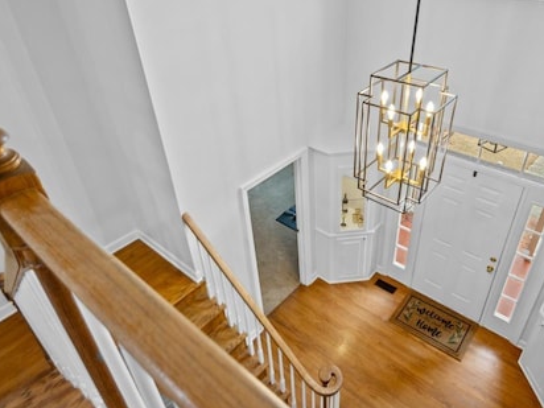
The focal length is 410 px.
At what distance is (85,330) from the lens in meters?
1.07

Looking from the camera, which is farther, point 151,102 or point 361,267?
point 361,267

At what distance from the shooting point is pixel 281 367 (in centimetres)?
332

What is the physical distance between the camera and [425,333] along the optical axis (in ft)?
15.8

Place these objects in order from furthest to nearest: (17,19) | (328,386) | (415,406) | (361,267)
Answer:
1. (361,267)
2. (415,406)
3. (328,386)
4. (17,19)

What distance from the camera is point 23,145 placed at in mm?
2960

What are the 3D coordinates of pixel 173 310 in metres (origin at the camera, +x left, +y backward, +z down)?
(0.14, -0.61, 0.15)

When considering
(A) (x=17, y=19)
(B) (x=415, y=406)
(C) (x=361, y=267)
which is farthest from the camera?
(C) (x=361, y=267)

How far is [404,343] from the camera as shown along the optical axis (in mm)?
4713

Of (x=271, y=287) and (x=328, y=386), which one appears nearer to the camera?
(x=328, y=386)

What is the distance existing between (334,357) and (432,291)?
1.54 metres

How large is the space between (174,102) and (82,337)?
213 cm

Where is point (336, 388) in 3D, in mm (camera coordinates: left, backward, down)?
(-478, -3081, 1353)

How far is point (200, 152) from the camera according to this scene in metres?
3.27

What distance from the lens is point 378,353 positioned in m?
4.65

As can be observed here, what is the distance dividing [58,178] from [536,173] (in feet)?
13.6

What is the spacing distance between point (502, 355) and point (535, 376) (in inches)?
15.2

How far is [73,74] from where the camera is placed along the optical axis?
3020 millimetres

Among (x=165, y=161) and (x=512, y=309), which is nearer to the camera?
(x=165, y=161)

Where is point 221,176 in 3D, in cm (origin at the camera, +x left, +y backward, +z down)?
(43, -356, -24)

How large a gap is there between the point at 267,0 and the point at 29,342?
10.3 ft

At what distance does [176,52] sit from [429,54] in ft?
7.84

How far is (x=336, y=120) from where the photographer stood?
4.72 metres
